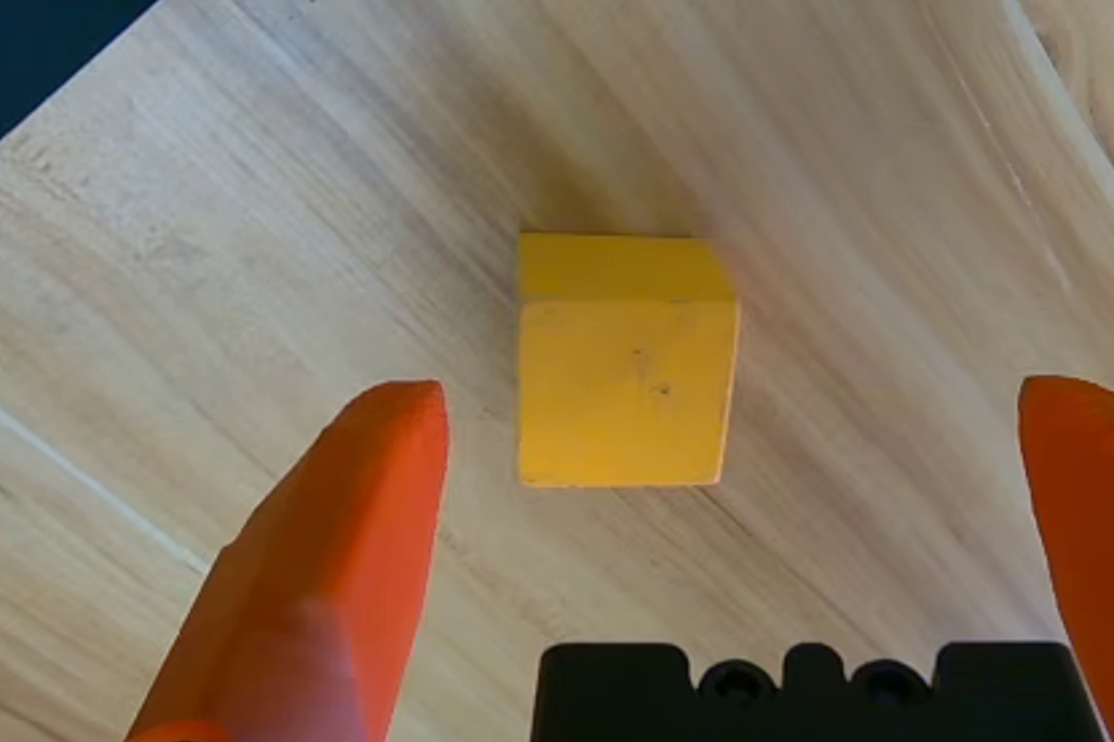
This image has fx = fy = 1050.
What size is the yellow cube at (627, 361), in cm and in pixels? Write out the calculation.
Real size ≈ 5.1 cm
Opposite edges: (627, 237), (627, 486)
Apparent size = 486 - 237 = 249 px
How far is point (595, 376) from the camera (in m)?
0.193
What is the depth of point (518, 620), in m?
0.260
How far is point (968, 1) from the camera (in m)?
0.216
